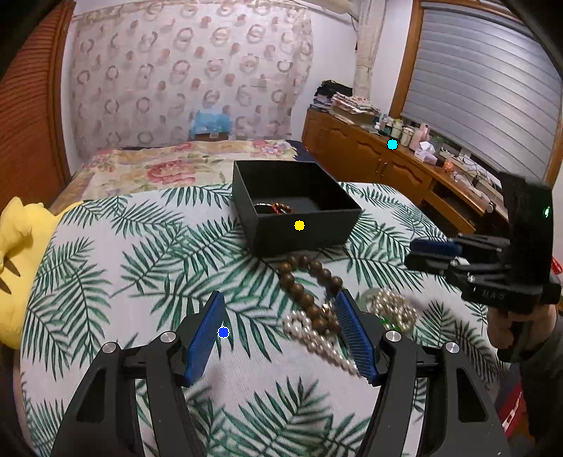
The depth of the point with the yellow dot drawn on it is 21.9 centimetres.
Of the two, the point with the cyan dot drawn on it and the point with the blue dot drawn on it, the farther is the point with the cyan dot drawn on it.
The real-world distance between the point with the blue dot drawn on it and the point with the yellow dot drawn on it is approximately 12.6 centimetres.
